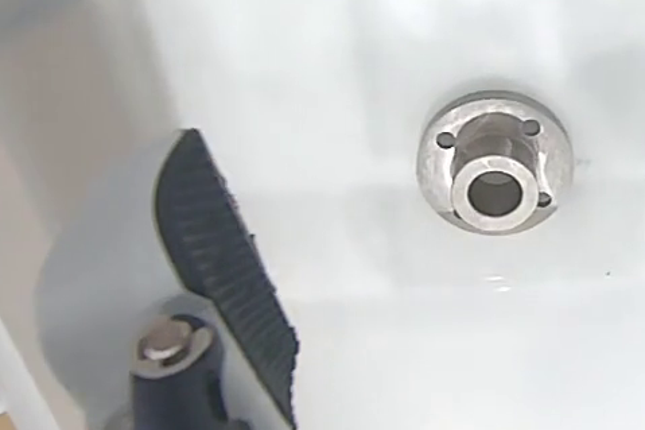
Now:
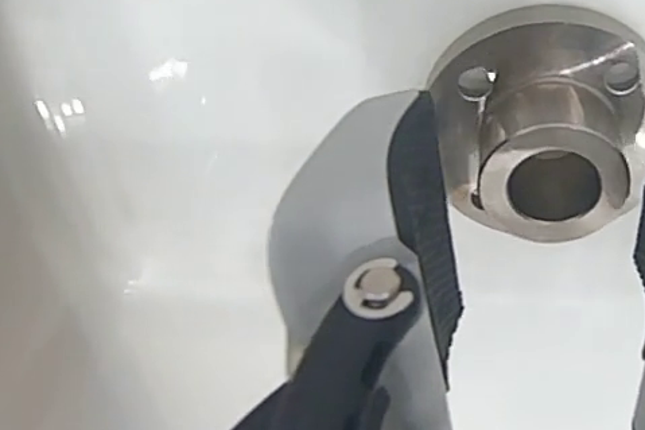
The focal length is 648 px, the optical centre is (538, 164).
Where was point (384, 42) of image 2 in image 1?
[399, 104]
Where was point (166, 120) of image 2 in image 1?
[275, 163]
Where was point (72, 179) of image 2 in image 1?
hidden
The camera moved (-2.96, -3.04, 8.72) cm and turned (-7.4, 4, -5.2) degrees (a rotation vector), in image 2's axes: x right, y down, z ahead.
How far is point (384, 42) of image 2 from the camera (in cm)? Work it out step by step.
Match in image 1: (399, 104)
Lens distortion: small
Without the rotation = (399, 104) rotated by (7.4, -4, 5.2) degrees = (357, 1)
Disparity in y = 1 − 42 = -41 px
Pixels from centre = 1 − 164 = -163 px
Depth = (focal length × move down − pixels from centre × move ahead) / disparity = (648 × (-3.04) − (-163) × 8.72) / (-41) = (-1969.92 − (-1421.36)) / (-41) = -548.56 / (-41) = 13.4 cm
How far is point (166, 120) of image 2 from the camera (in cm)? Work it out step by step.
Match in image 1: (275, 163)
Lens distortion: too large to triangulate
Estimated depth ≈ 14.0 cm
